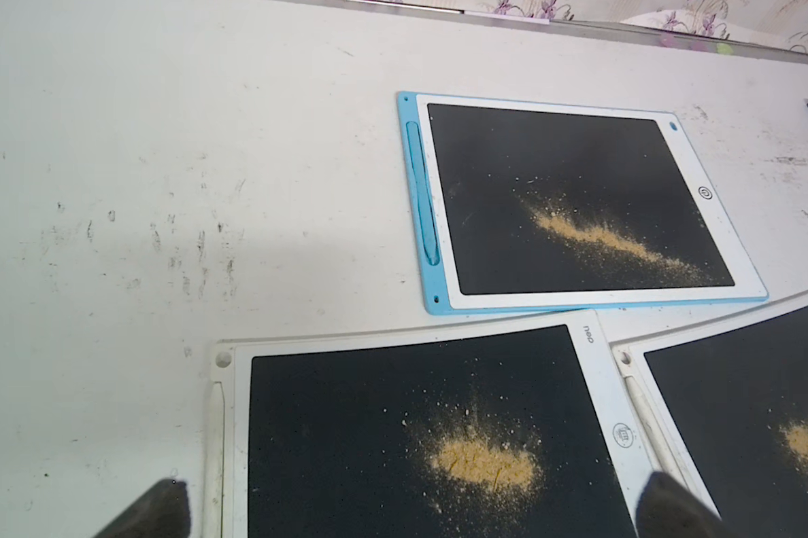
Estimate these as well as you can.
Relative to my fingers, the drawing tablet at pixel (565, 206) is on my right.
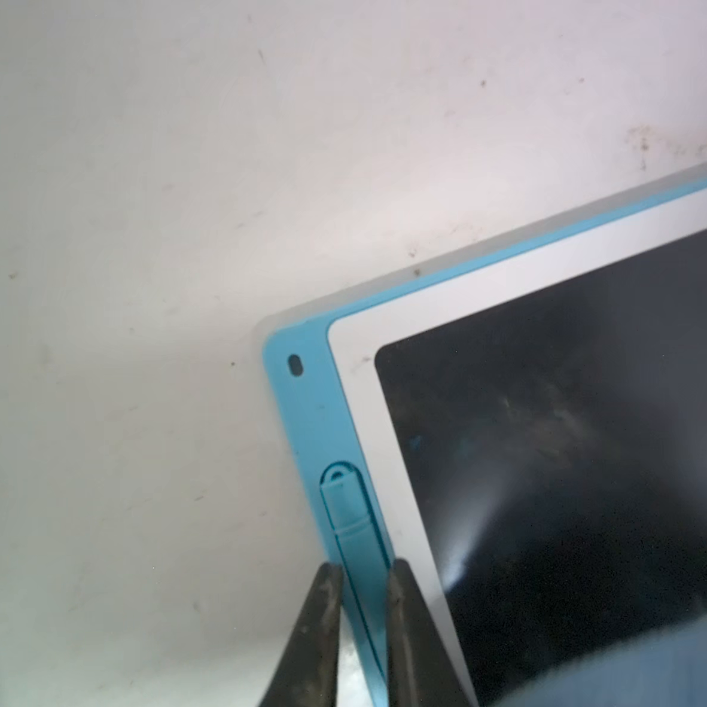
Relative to my fingers, the blue-framed tablet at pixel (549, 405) is on my right.
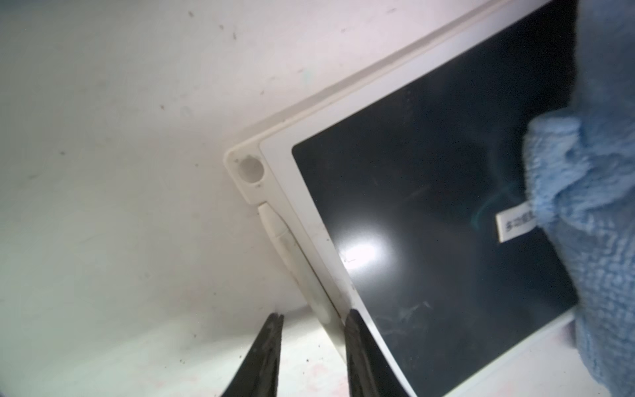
Relative to my fingers, the blue cloth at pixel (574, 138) is on my right.
